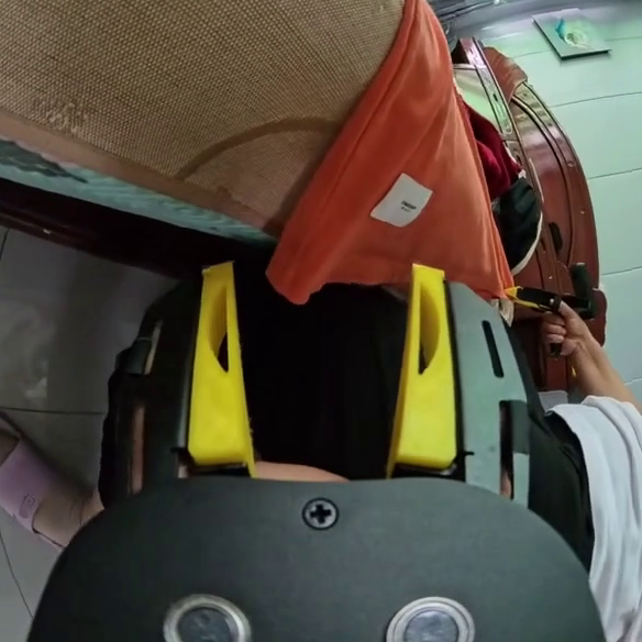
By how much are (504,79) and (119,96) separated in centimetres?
267.0

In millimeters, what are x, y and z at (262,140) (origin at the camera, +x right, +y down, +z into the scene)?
(-38, -114, 174)

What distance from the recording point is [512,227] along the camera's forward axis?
105.4 centimetres

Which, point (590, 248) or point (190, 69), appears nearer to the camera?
point (190, 69)

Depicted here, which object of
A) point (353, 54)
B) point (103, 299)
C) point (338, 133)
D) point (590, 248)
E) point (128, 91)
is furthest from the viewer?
point (590, 248)

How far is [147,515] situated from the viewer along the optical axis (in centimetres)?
5.0

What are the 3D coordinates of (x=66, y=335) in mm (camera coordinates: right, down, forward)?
(-521, 50, 516)

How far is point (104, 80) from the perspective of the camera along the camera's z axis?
3.65 inches

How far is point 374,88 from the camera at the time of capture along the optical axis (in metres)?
0.159

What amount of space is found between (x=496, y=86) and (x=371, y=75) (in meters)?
2.375

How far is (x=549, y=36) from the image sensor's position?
1402 mm

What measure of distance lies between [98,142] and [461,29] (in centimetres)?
332.5

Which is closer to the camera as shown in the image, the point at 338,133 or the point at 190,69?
the point at 190,69

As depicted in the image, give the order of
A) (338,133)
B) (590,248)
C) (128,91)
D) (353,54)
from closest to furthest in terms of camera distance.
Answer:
(128,91)
(353,54)
(338,133)
(590,248)

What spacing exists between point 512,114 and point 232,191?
2359 mm

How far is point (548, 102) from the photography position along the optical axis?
5.009 feet

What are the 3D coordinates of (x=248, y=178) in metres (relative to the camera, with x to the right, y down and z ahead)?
(-0.052, -0.100, 0.202)

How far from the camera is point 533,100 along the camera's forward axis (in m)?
1.526

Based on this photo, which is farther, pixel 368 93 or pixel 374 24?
pixel 368 93

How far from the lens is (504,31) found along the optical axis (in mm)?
1643

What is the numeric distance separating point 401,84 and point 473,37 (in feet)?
9.655

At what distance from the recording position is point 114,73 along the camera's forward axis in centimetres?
9.2

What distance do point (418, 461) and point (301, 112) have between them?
0.190 m
